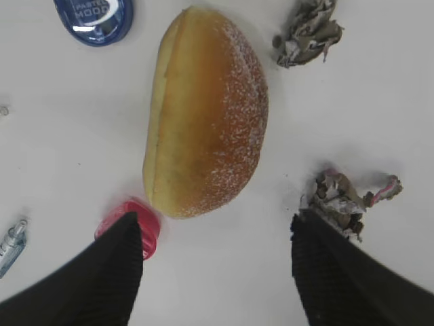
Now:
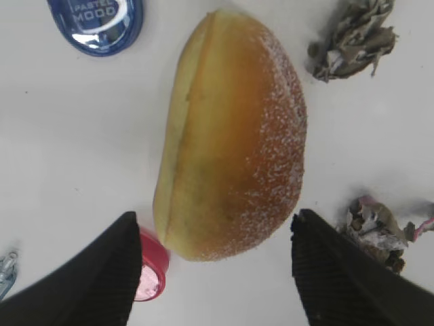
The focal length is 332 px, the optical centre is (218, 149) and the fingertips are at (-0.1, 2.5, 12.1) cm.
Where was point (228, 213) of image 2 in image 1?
[201, 171]
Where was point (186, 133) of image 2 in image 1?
[165, 104]
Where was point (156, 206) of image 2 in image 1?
[144, 171]
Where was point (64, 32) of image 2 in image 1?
[67, 25]
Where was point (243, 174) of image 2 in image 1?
[211, 137]
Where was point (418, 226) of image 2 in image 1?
[375, 194]
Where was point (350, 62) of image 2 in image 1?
[304, 50]
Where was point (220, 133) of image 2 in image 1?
[191, 104]
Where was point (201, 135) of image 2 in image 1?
[177, 105]
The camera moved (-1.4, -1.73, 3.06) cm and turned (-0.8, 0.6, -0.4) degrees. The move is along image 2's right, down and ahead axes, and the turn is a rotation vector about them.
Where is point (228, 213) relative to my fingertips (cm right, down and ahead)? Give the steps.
Same point in image 1: (201, 171)
Lens distortion: small
With the camera's turn undone = (201, 171) rotated by (0.8, -0.6, 0.4) degrees = (197, 166)
Disparity in y = 166 - 213 = -47 px
Pixels from centre = 166 - 149 = 17 px
Depth = (focal length × move down - pixels from centre × move ahead) / disparity = (332 × (-1.73) - 17 × 3.06) / (-47) = (-574.36 - 52.02) / (-47) = -626.38 / (-47) = 13.3 cm
Right of the camera = (x - centre x) × depth / focal length = (228 - 218) × 13.3 / 332 = 0.4 cm
Down from the camera = (y - centre y) × depth / focal length = (213 - 149) × 13.3 / 332 = 2.6 cm
From the fingertips = (right, down, depth) - fingertips = (0.4, 2.6, 13.3) - (-0.1, 2.5, 12.1) = (0.5, 0.1, 1.2) cm
If I closed now, would that point be between the fingertips? maybe
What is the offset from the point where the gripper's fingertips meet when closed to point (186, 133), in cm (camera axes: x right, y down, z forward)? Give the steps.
Same point in image 1: (165, 104)
Lens distortion: small
With the camera's turn undone = (165, 104) rotated by (0.8, -0.6, 0.4) degrees = (162, 99)
Disparity in y = 99 - 133 = -34 px
Pixels from centre = 99 - 149 = -50 px
Depth = (focal length × move down - pixels from centre × move ahead) / disparity = (332 × (-1.73) - (-50) × 3.06) / (-34) = (-574.36 - (-153)) / (-34) = -421.36 / (-34) = 12.4 cm
Right of the camera = (x - centre x) × depth / focal length = (186 - 218) × 12.4 / 332 = -1.2 cm
Down from the camera = (y - centre y) × depth / focal length = (133 - 149) × 12.4 / 332 = -0.6 cm
From the fingertips = (right, down, depth) - fingertips = (-1.2, -0.6, 12.4) - (-0.1, 2.5, 12.1) = (-1.1, -3.1, 0.3) cm
If I closed now, would that point be between the fingertips? no
